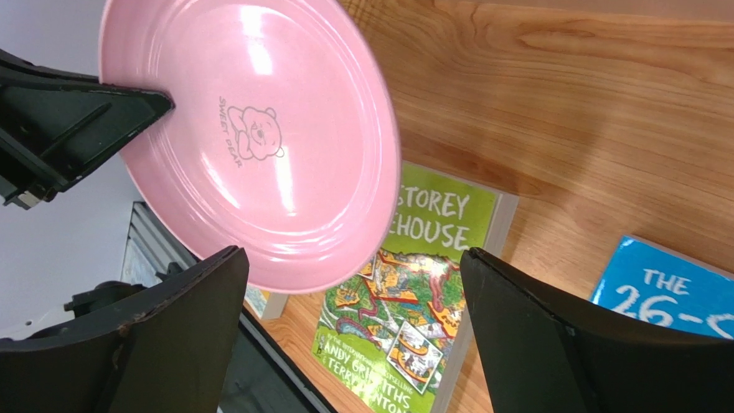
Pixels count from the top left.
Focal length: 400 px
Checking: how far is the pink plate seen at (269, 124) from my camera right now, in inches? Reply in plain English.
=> Looking through the camera, the pink plate seen at (269, 124) is about 8.9 inches away.
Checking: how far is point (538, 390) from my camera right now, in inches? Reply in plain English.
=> Looking through the camera, point (538, 390) is about 3.4 inches away.
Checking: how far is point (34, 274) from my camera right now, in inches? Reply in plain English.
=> Looking through the camera, point (34, 274) is about 27.7 inches away.
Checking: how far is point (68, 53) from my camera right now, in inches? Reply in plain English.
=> Looking through the camera, point (68, 53) is about 23.5 inches away.
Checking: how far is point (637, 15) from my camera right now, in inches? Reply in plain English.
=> Looking through the camera, point (637, 15) is about 9.0 inches away.
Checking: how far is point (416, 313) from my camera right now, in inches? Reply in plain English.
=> Looking through the camera, point (416, 313) is about 11.6 inches away.
